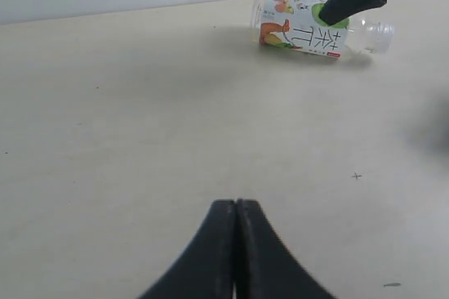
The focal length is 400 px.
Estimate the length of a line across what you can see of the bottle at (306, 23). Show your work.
Actual size ≈ 20.3 cm
Edges: (252, 13), (390, 40)
Size in pixels = sqrt((390 - 252)^2 + (40 - 13)^2) = 141 px
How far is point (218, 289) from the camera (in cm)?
7.2
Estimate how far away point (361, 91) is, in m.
0.48
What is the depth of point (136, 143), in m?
0.40
